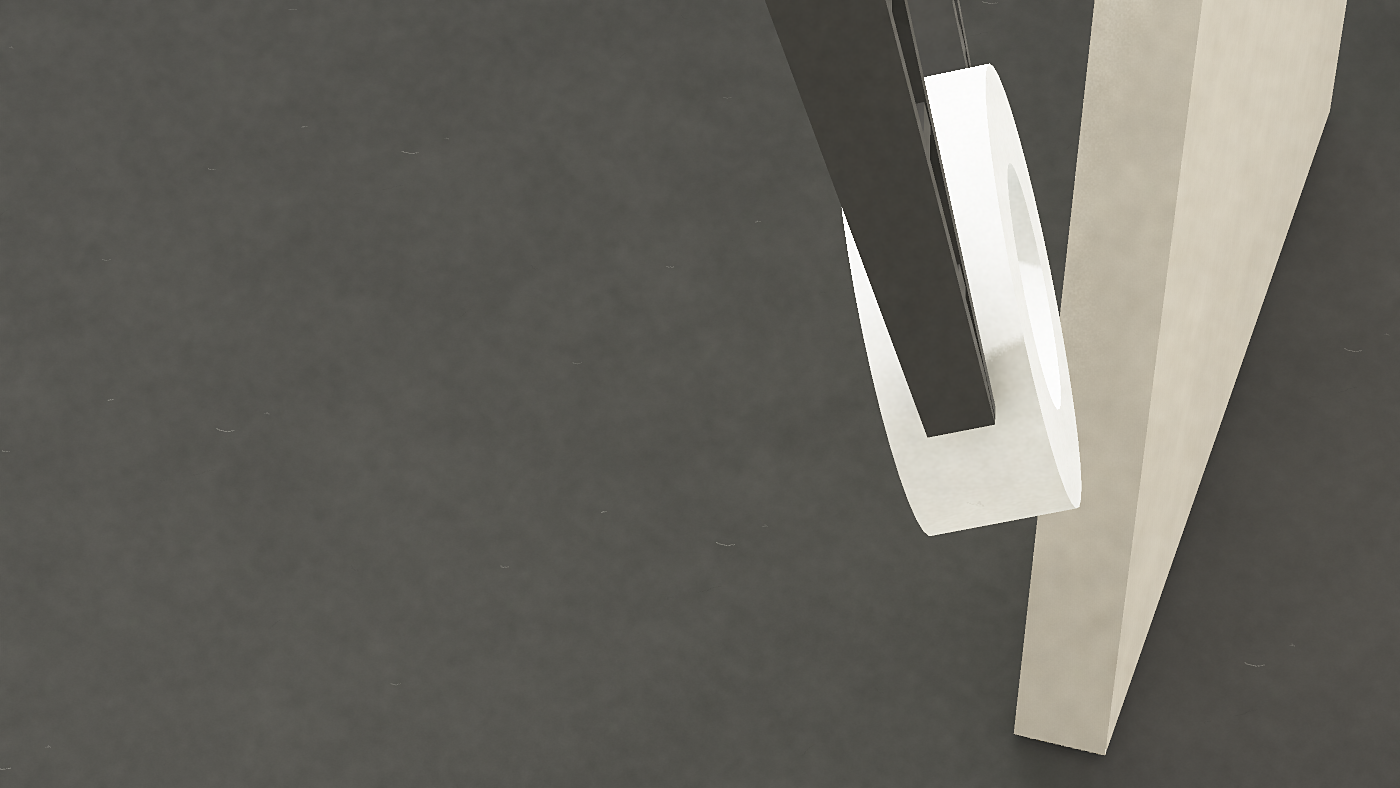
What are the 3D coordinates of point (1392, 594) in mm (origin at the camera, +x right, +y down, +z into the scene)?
(352, 102, 2089)

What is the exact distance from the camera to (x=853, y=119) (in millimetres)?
460

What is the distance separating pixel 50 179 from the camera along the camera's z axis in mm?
2337

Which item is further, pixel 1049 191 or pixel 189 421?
pixel 1049 191

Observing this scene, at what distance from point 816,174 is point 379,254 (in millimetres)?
262

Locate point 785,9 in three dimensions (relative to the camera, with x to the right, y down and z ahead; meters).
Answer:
(0.009, -0.042, 0.448)

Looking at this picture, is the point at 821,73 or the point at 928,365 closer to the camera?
the point at 821,73

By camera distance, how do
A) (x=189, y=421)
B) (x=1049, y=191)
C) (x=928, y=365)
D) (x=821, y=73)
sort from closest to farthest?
(x=821, y=73)
(x=928, y=365)
(x=189, y=421)
(x=1049, y=191)

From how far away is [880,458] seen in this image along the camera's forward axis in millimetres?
2162

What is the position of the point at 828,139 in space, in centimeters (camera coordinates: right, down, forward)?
(1.4, -2.9, 46.2)

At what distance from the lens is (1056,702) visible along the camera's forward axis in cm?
197.0

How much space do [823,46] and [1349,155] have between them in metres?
1.99

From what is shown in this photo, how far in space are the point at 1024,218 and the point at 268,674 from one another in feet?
4.94

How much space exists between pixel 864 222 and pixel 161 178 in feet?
6.24

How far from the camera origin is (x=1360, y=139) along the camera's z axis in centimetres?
241.6

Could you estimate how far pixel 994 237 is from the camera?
495mm

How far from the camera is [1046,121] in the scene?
2.42 m

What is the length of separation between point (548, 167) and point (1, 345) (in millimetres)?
342

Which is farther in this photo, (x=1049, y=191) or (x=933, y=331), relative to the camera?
(x=1049, y=191)

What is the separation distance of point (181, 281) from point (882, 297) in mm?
1812

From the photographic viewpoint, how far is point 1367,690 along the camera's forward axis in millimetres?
2030

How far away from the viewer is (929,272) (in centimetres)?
47.7

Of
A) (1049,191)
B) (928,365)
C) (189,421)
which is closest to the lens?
(928,365)
